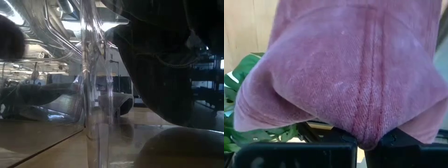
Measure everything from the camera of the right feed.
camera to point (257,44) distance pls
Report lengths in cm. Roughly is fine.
26cm

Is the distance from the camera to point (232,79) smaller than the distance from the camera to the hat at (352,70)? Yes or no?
no

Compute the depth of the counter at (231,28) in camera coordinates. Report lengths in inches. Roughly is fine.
9in

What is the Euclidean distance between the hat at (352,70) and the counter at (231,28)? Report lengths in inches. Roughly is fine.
10in

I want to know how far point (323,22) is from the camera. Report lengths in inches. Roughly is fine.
4in

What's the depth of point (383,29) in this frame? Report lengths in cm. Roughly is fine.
9cm

